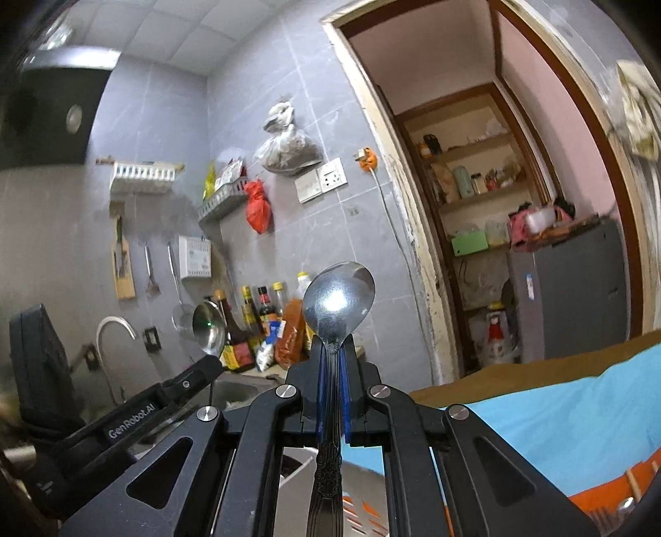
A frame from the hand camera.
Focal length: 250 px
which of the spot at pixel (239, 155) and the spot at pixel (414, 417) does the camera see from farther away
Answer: The spot at pixel (239, 155).
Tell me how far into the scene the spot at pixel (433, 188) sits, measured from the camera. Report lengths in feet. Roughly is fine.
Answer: 6 feet.
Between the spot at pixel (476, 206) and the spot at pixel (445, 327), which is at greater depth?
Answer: The spot at pixel (476, 206).
